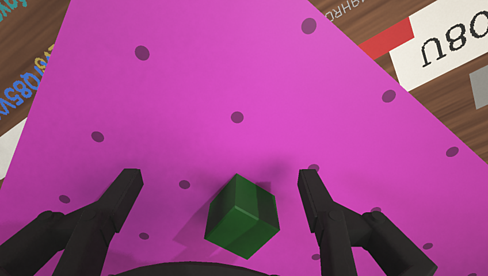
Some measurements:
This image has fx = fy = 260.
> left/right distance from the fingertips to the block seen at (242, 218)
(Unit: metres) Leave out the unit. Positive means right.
0.010
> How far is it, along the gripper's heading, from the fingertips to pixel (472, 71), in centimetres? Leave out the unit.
2.0
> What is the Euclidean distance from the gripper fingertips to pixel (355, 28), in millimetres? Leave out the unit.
88
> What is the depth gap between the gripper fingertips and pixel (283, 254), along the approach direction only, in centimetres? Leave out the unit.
1.6
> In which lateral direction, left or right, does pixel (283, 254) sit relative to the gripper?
right
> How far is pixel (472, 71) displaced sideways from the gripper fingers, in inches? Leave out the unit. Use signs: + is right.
4.6
